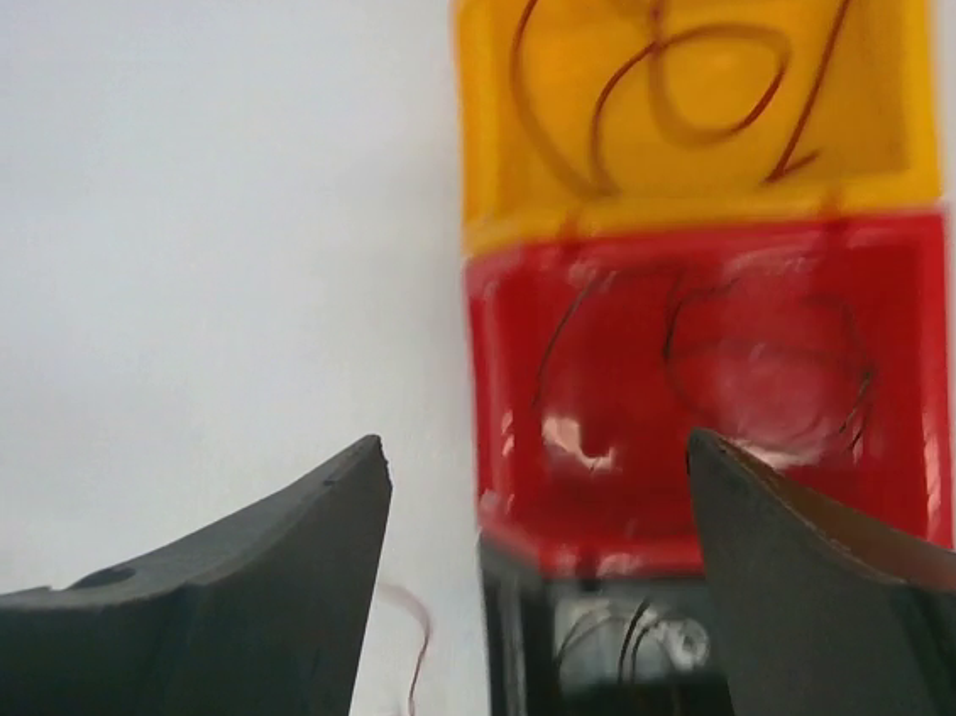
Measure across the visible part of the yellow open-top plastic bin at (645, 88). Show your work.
Physical span ≈ 17.7 cm
Opposite edges: (462, 103), (931, 84)
Span in the image = √((931 − 462)² + (103 − 84)²) = 469 px
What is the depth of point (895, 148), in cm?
22.5
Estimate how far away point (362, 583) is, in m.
0.126
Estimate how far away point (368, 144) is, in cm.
33.3
